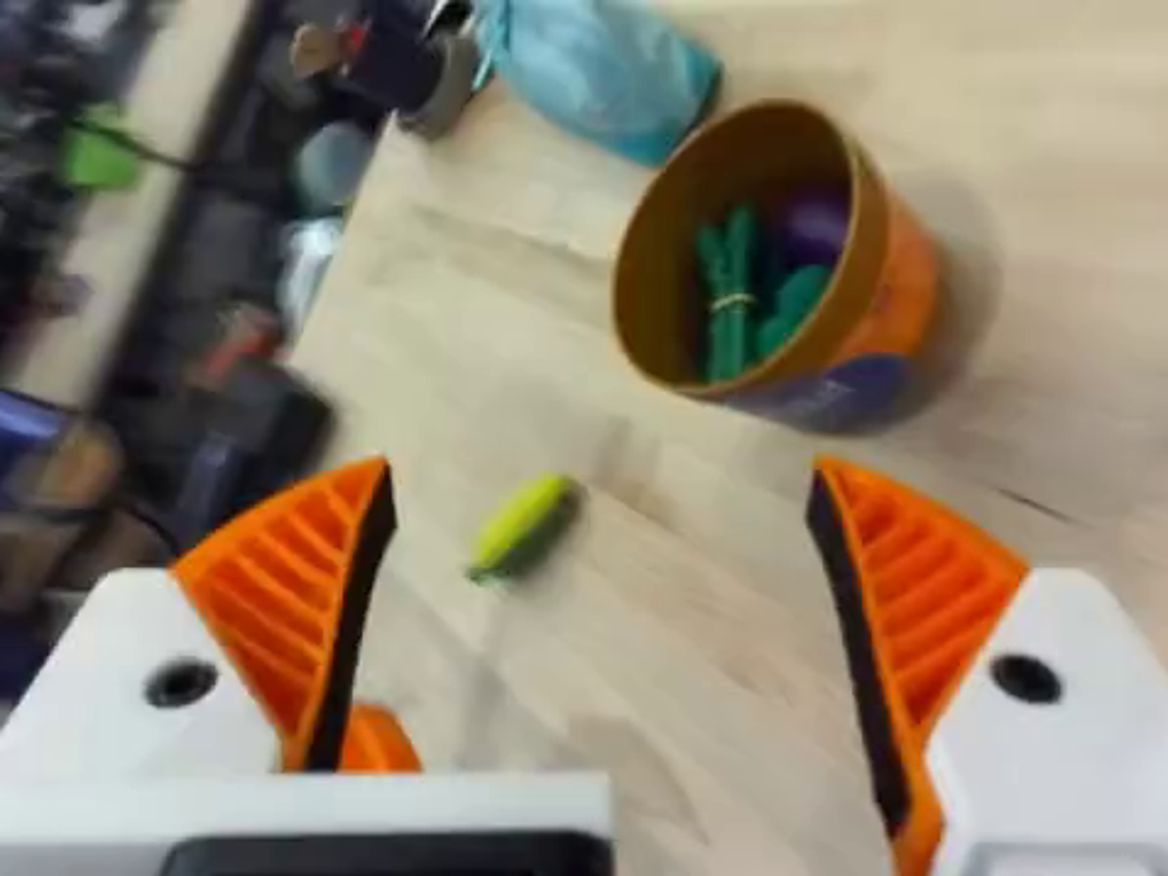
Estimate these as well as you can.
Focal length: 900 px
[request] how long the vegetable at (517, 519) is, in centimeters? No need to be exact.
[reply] 9 centimeters
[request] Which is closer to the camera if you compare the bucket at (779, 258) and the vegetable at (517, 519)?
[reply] the bucket
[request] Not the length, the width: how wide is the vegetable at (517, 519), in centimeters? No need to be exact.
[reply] 5 centimeters
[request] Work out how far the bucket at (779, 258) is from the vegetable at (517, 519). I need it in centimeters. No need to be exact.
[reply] 23 centimeters
